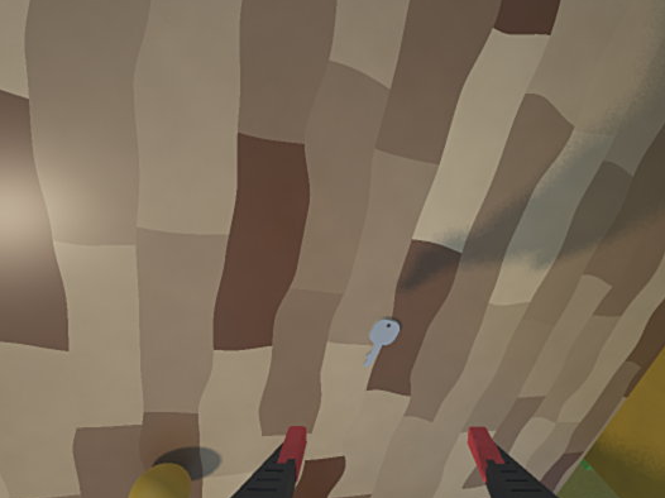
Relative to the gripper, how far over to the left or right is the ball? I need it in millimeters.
About 161 mm left, I think.
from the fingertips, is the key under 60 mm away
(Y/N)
N
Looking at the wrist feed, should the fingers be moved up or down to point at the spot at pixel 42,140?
That's a move up.
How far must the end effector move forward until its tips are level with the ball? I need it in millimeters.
Around 66 mm to go.
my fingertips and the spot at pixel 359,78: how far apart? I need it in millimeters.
190 mm, roughly.
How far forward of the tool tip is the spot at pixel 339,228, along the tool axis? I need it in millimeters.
The spot at pixel 339,228 is 90 mm ahead.
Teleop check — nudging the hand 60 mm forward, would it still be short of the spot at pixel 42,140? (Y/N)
N
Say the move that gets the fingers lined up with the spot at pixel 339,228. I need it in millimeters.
28 mm left and 91 mm up.
